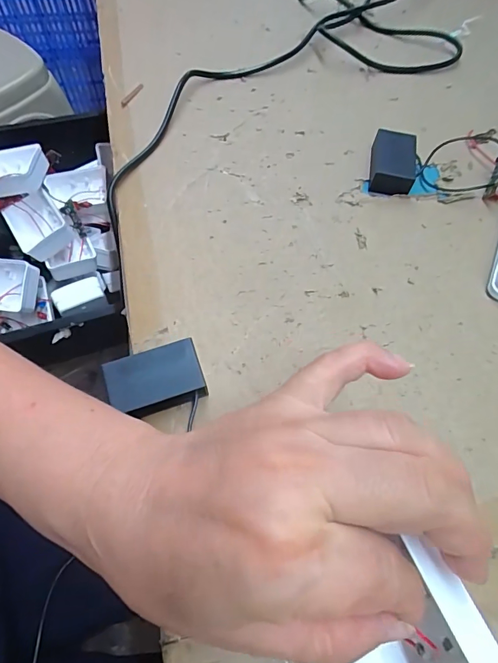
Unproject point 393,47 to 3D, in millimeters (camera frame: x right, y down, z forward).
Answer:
(137, -270, 390)

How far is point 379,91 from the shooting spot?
0.360m

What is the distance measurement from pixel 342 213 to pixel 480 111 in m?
0.163

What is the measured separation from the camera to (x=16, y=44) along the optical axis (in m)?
0.878

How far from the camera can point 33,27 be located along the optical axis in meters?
1.380

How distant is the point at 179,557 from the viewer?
0.383 ft

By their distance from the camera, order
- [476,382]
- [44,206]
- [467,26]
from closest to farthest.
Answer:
[476,382]
[467,26]
[44,206]

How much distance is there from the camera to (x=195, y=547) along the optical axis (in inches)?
4.53

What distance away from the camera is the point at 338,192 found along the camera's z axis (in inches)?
11.56

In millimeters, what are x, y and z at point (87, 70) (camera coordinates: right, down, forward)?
(-559, -908, 1423)

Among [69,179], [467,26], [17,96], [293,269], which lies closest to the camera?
[293,269]

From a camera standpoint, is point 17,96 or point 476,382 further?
point 17,96

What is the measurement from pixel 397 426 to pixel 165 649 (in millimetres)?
134

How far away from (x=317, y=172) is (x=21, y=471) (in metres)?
0.265

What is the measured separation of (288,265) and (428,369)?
0.104 meters

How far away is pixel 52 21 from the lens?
1.348 meters

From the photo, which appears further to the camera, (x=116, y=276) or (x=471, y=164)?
(x=116, y=276)

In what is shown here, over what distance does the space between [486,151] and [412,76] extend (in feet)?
0.336

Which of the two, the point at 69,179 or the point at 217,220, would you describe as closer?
the point at 217,220

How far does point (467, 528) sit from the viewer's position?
0.120 metres

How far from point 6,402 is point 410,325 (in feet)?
0.697

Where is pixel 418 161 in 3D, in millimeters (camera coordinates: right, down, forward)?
(125, -126, 303)

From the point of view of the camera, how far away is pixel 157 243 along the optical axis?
0.886ft
